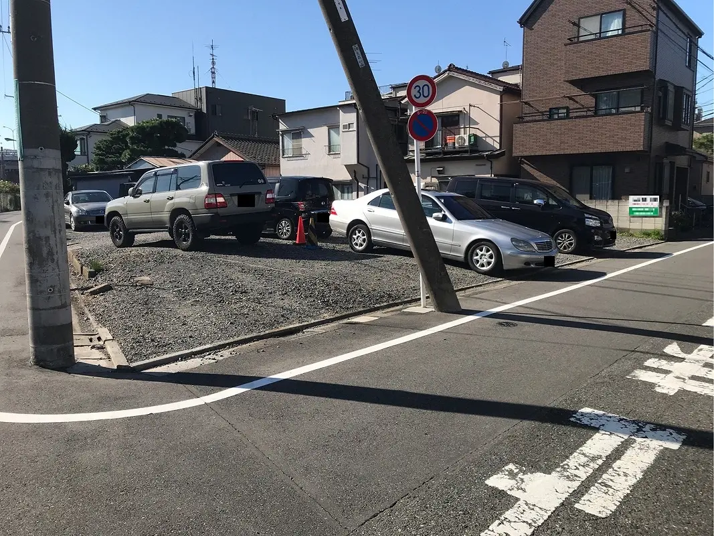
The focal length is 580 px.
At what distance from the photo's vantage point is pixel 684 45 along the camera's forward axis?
25406 mm

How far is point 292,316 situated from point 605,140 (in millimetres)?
18724

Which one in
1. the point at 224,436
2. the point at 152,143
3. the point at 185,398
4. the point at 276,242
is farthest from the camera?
the point at 152,143

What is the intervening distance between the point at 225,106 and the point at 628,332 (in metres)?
52.7

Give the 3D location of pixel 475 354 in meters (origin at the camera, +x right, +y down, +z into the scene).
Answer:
(1.19, 0.87, 5.83)

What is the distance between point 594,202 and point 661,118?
18.1 ft

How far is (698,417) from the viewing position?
13.9 ft

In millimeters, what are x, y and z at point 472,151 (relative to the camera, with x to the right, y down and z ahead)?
(5318, -5364, 26844)

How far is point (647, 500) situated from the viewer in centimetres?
313

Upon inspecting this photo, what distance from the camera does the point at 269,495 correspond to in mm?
3213

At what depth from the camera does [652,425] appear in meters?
4.09

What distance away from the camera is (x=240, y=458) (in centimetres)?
365

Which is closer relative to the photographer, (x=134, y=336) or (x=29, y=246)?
(x=29, y=246)

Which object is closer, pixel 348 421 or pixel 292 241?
pixel 348 421

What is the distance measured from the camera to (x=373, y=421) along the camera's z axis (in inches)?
166

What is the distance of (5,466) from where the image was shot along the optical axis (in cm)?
355

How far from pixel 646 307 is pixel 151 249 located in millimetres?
9206

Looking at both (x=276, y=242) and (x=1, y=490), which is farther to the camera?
(x=276, y=242)

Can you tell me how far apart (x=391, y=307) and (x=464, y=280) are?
8.07 feet

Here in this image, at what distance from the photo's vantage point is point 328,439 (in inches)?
155

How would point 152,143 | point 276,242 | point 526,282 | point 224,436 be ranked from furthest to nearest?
point 152,143 > point 276,242 > point 526,282 > point 224,436

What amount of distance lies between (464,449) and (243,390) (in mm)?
2004

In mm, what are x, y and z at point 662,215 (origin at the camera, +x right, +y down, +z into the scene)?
(9926, -1705, 18859)
